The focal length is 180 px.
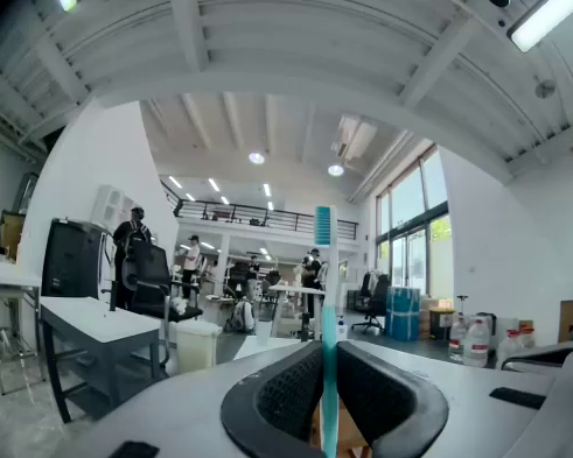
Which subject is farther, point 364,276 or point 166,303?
point 364,276

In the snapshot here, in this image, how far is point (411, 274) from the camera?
3.499 metres

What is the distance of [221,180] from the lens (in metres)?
6.902

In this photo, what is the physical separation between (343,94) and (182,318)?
7.077ft

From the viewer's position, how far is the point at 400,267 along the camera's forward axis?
396.1 cm

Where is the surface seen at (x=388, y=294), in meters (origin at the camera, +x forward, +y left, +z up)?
(2.547, -1.714, -1.102)

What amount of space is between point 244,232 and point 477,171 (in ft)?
21.032

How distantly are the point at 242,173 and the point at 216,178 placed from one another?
3.245ft

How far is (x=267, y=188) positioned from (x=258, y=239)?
6.925ft

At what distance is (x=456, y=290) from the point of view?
6.127 feet

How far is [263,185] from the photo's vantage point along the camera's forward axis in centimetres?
703.3

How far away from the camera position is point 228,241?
6.212 meters

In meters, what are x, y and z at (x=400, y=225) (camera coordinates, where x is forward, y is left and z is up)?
(4.148, -3.047, 0.173)

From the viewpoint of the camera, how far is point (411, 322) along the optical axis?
1999 mm

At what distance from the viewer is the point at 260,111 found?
17.402ft

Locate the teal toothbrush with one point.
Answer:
[329,349]

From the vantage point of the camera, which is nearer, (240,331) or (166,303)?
(166,303)

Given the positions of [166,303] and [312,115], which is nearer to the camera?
[166,303]
